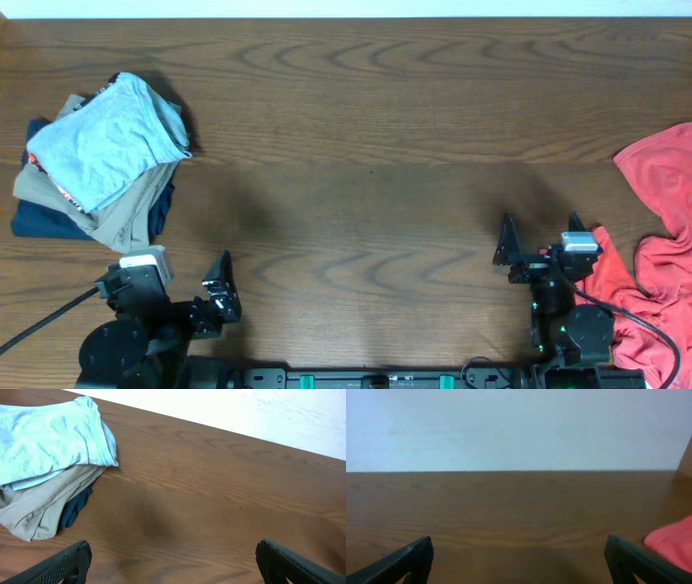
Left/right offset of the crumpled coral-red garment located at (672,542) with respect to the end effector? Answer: 0.277 meters to the right
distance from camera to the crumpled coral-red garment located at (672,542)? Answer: ~0.312 meters
